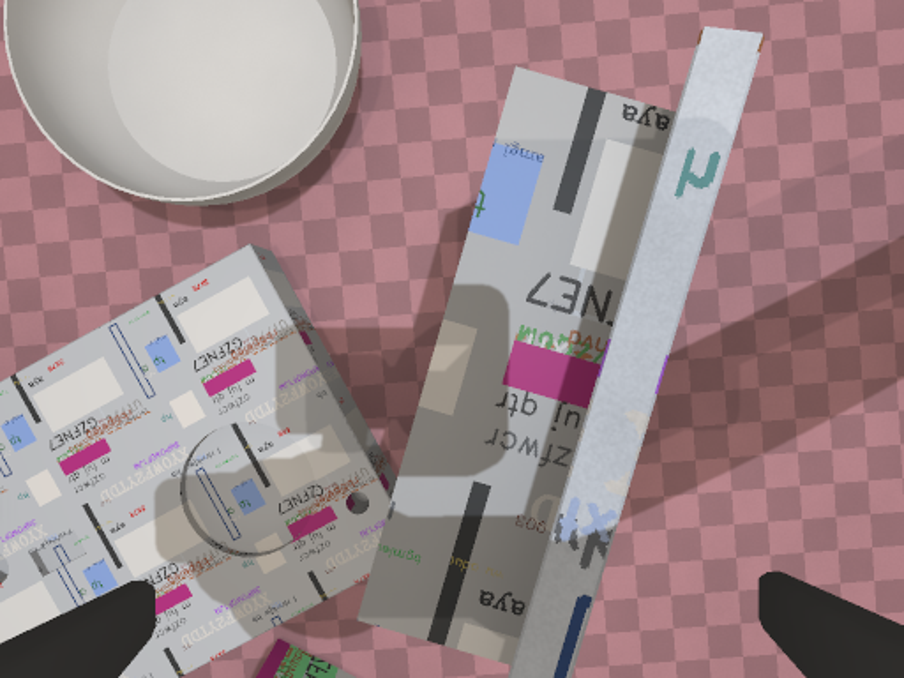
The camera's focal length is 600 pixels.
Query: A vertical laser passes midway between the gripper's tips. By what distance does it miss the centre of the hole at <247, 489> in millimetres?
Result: approximately 78 millimeters
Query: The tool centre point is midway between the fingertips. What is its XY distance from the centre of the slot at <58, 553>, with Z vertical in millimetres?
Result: approximately 151 millimeters
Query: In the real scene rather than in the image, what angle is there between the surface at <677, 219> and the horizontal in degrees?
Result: approximately 16°
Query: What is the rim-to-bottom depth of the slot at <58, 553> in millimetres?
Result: approximately 4 millimeters
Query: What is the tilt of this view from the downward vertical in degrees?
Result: approximately 2°
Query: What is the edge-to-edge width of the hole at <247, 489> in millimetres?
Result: approximately 49 millimeters
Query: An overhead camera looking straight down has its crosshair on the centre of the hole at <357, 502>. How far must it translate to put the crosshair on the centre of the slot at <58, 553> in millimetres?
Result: approximately 111 millimeters
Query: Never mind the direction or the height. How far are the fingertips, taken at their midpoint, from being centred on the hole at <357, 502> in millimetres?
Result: approximately 42 millimeters
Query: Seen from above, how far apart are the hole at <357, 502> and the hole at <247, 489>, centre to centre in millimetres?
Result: approximately 40 millimeters
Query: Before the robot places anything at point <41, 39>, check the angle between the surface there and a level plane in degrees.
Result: approximately 77°
